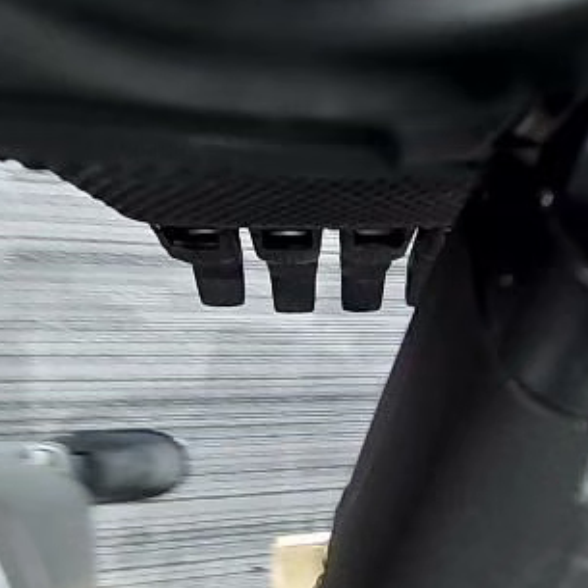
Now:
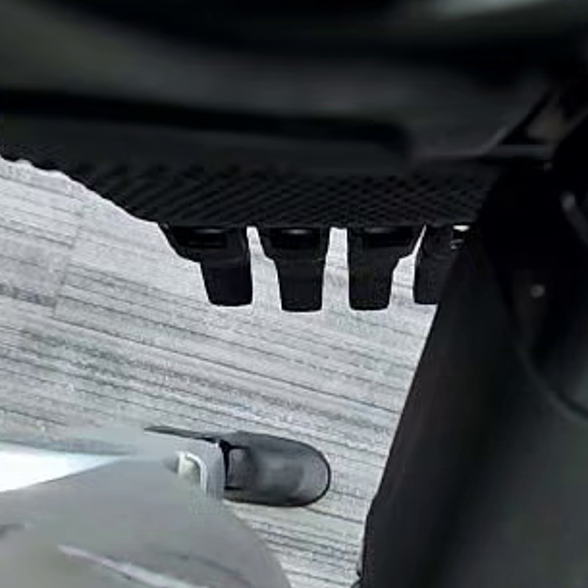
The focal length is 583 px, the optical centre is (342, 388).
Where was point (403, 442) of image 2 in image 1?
on the gripper
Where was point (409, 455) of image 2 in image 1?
on the gripper
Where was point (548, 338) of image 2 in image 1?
on the gripper
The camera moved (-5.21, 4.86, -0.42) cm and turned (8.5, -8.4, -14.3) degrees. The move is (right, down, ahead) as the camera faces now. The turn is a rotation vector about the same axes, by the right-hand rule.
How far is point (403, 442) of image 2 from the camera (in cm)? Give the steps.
Match in image 1: it moves with the camera, so can't triangulate
Estimated depth ≈ 6.2 cm
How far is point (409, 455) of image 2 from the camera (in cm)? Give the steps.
Match in image 1: it moves with the camera, so can't triangulate
Estimated depth ≈ 6.1 cm
